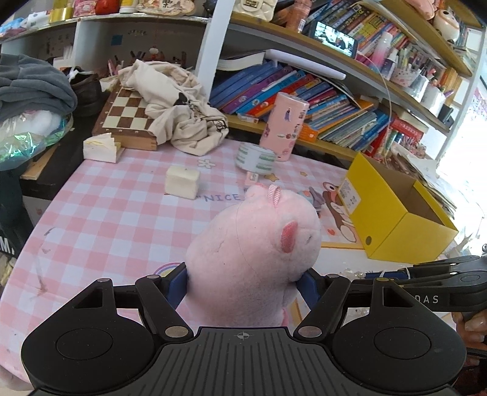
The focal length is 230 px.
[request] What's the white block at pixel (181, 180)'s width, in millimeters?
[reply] 54 mm
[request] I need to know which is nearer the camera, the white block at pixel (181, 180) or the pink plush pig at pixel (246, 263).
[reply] The pink plush pig
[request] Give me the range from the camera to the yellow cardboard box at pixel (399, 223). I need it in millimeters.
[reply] 317 mm
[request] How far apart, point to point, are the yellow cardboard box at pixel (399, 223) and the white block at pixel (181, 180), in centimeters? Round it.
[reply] 36 cm
